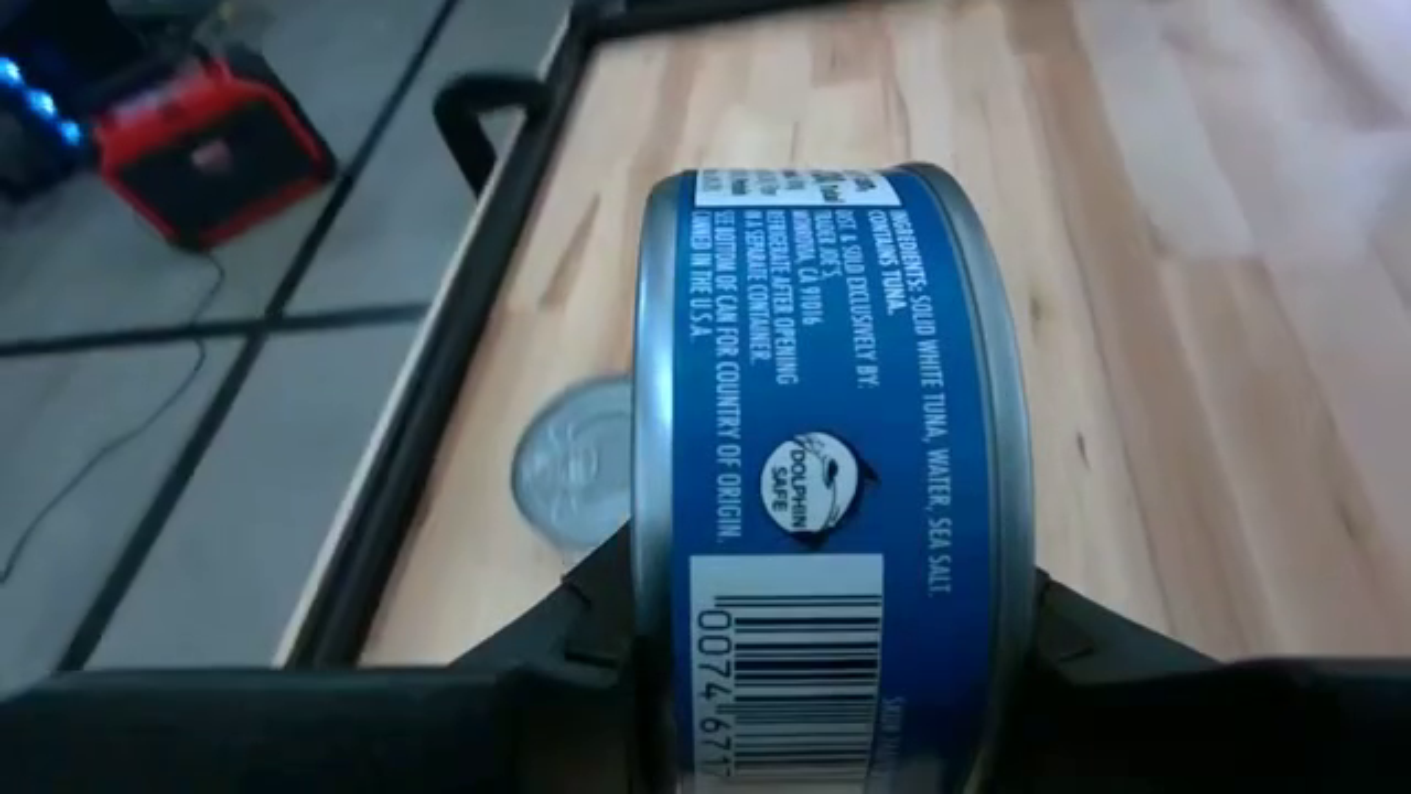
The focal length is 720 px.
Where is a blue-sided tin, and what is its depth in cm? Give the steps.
Position in the image: (834, 453)
Endpoints: (633, 478), (1030, 478)
Apparent size = 1030 - 633 = 397 px
True size ≈ 3.8 cm
Distance = focal length * true size / apparent size = 720 * 3.8 / 397 = 6.9 cm
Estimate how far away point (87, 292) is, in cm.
224.8
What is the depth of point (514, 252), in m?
0.47
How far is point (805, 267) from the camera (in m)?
0.07
